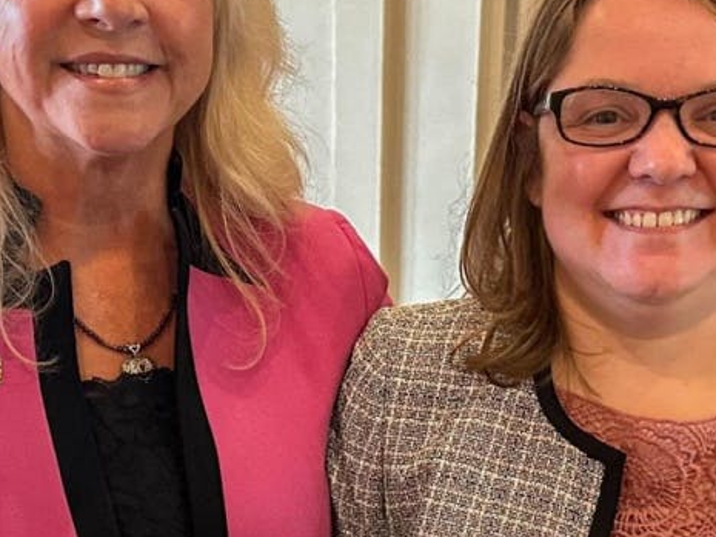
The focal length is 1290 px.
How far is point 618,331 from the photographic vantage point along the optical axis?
110 centimetres

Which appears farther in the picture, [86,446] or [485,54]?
[485,54]

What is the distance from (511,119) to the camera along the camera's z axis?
1.11 metres

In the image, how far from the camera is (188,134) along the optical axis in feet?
4.17

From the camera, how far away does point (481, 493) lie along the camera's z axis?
3.44ft

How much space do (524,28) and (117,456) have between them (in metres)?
0.51

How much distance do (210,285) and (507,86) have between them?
0.32 m

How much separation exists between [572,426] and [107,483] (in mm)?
396

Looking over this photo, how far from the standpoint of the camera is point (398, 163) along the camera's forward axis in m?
2.80

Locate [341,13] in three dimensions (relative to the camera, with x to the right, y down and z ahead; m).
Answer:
(-0.04, -0.53, 2.76)

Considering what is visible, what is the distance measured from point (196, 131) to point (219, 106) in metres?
0.03

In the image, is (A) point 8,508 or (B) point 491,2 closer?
(A) point 8,508

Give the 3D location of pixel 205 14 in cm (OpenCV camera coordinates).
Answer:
(-14, -22, 118)

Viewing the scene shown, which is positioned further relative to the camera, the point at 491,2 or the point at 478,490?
the point at 491,2

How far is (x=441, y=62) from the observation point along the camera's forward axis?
2.69m

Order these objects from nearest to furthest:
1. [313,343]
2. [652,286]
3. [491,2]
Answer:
[652,286] → [313,343] → [491,2]

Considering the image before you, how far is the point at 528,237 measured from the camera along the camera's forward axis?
1132 millimetres

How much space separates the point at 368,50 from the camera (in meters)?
2.74

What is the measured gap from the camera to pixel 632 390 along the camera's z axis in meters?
1.08

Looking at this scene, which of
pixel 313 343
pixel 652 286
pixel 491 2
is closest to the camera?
pixel 652 286

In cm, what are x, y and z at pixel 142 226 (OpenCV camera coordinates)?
(-21, -4, 124)

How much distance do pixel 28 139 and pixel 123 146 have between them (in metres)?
0.12

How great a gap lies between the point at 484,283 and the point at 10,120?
1.51ft
